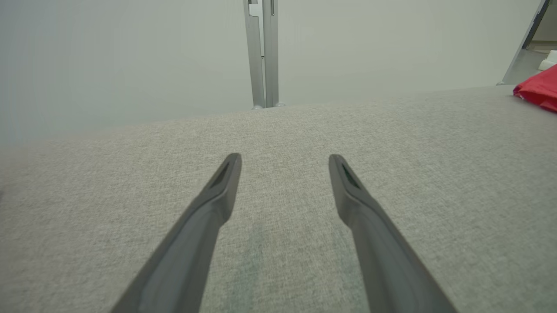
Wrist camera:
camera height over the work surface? 11.5 centimeters
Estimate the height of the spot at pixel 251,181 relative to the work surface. 0.0 centimeters
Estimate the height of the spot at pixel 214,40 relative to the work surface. 5.3 centimeters
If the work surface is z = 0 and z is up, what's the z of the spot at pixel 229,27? 7.9 centimeters
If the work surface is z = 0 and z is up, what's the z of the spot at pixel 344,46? 1.7 centimeters
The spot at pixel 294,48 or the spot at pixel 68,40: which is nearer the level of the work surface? the spot at pixel 294,48
